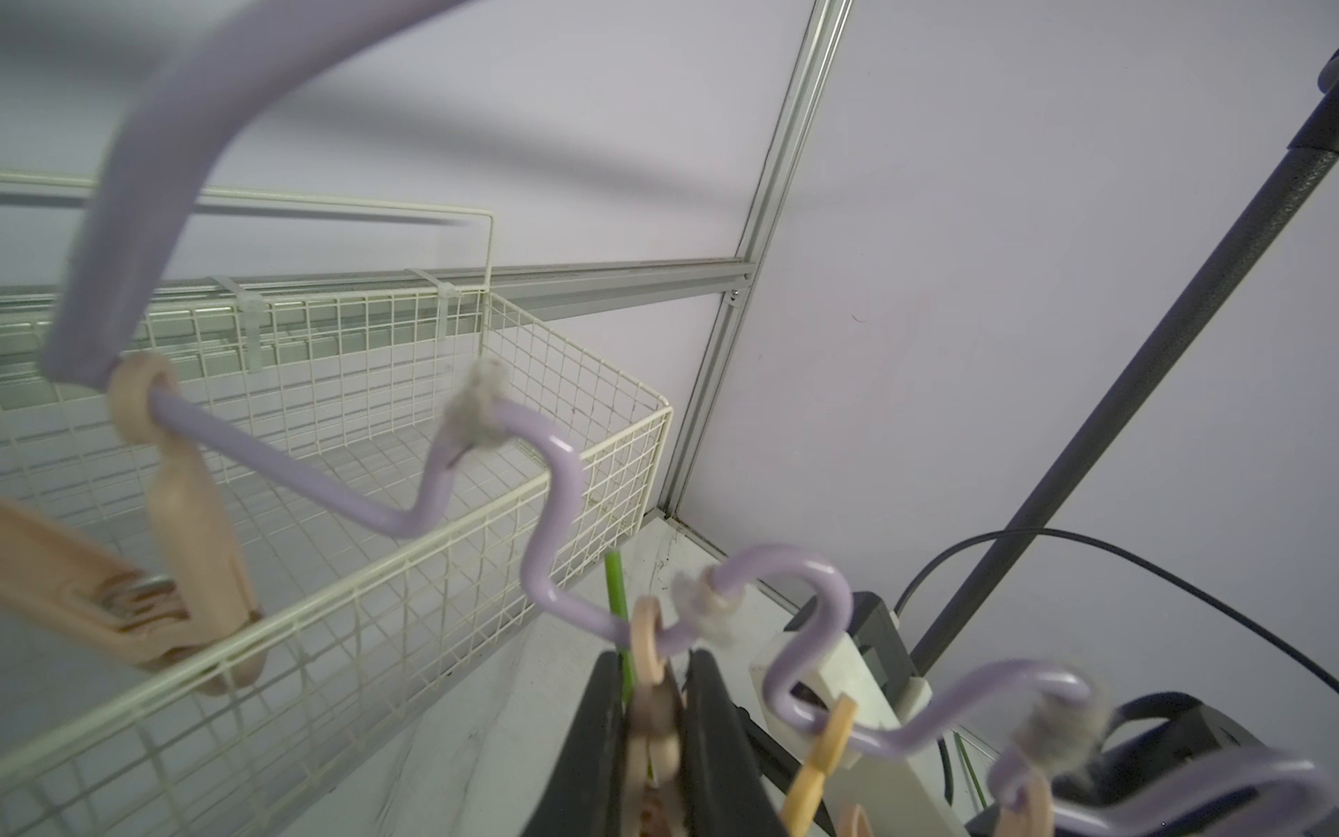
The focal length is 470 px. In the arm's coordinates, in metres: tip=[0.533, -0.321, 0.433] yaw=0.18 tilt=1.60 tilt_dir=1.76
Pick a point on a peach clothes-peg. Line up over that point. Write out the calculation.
Peach clothes-peg: at (651, 717)
Going straight down, the gripper lands at: (659, 678)
Offset right in the picture: about -0.005 m
Offset up in the picture: about -0.015 m
Picture right, in the arm's axes = (cos(yaw), sin(yaw)) = (cos(0.18), sin(0.18)) = (0.984, 0.179)
Picture up, in the arm's axes = (-sin(yaw), cos(yaw)) = (-0.179, 0.984)
Move = offset right * picture right + offset up * picture up = -0.005 * (0.984, 0.179) + (-0.015) * (-0.179, 0.984) = (-0.002, -0.016) m
Goal = tip + move = (0.533, -0.321) + (-0.002, -0.016) = (0.531, -0.337) m
Length of the move = sqrt((-0.002)^2 + (-0.016)^2) = 0.016 m
Lined up before moving (within 0.02 m)? 0.016 < 0.02, so yes
